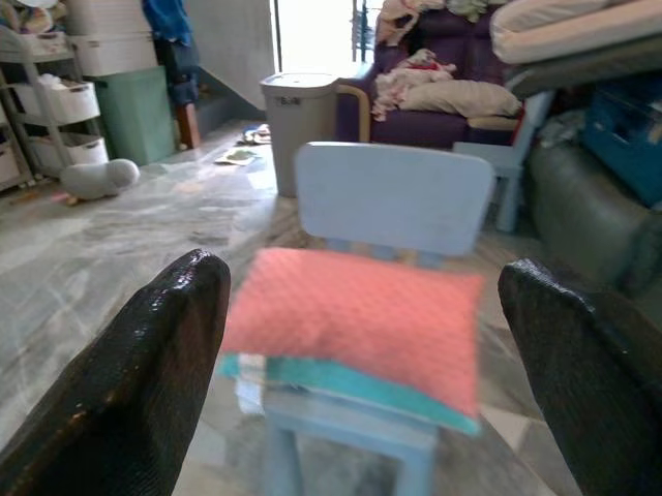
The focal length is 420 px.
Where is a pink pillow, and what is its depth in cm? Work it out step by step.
Pixel: (396, 322)
Edge pixels: (243, 286), (475, 346)
Span in the image = √((475 - 243)² + (346 - 286)²) = 240 px
Physical span ≈ 39.3 cm
Depth = focal length × physical span / span in the image = 420 × 39.3 / 240 = 68.8 cm
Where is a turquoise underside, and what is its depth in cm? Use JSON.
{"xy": [325, 376], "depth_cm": 68.2}
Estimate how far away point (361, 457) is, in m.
0.917
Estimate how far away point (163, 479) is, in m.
0.069
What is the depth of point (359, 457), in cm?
91.8
